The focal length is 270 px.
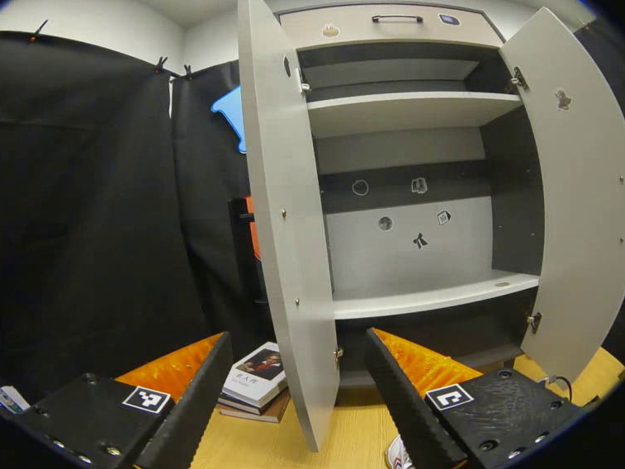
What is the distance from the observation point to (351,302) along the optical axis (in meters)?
0.529

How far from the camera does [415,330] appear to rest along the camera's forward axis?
633 mm

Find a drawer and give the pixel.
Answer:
(396, 24)

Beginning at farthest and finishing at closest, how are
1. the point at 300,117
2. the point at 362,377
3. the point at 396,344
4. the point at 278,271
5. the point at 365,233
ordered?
the point at 365,233 > the point at 362,377 > the point at 300,117 > the point at 278,271 > the point at 396,344

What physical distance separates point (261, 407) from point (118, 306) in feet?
1.709

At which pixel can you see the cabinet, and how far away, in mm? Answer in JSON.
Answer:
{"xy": [429, 301], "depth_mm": 444}

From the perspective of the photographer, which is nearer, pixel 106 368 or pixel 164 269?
pixel 106 368

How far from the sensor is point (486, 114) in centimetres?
45.1

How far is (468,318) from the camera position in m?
0.630

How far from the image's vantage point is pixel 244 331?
86.9 cm

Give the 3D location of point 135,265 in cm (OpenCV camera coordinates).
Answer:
(-55.0, 11.8, 68.9)

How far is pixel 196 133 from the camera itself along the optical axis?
0.860 meters

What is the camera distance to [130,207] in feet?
2.244

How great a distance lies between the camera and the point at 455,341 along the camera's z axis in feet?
1.779

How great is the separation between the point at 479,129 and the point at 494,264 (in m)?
0.426

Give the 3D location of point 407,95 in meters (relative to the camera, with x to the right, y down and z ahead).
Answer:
(0.173, -0.279, 0.389)

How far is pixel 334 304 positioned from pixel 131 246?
636mm

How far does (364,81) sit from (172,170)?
2.412 ft

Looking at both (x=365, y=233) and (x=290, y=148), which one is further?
(x=365, y=233)
